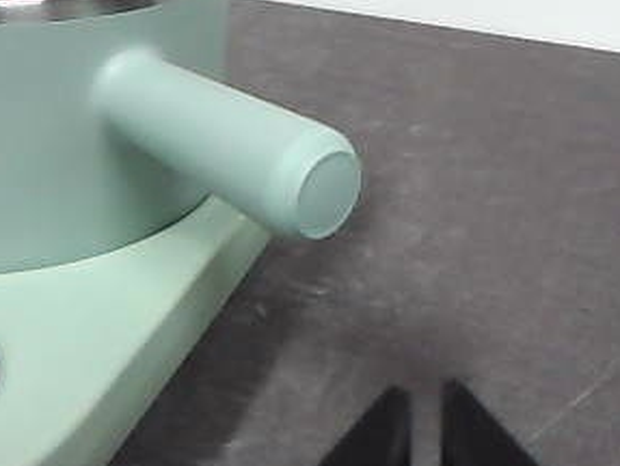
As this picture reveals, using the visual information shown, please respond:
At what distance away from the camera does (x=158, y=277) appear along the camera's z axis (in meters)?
0.32

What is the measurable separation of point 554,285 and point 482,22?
13.45 inches

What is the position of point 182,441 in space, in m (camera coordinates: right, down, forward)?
(-0.041, 0.068, 0.331)

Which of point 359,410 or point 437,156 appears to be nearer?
point 359,410

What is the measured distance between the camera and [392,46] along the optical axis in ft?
2.24

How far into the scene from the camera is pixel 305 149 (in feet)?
0.81

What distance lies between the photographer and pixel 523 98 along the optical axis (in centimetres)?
60.9

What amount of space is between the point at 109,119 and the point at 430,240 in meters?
0.19

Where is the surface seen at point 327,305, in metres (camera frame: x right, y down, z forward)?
(0.007, 0.029, 0.400)

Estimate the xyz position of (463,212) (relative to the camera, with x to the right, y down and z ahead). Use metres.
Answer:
(0.075, -0.010, 0.473)

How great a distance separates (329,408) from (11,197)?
0.418 ft

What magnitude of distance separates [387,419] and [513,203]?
387mm

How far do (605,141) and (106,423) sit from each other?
0.38 m

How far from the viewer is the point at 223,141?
0.26 m

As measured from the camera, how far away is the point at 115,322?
294 mm

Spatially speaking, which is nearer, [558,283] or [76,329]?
[76,329]

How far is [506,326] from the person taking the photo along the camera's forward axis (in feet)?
1.29

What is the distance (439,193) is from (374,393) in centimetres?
16.3

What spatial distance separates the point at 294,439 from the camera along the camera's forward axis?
332 millimetres

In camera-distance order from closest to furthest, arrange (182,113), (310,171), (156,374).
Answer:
(310,171) < (182,113) < (156,374)

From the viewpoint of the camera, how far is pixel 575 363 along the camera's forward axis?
1.219 feet

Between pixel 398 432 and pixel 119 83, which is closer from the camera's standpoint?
pixel 398 432

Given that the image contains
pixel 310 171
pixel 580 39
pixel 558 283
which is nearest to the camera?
pixel 310 171
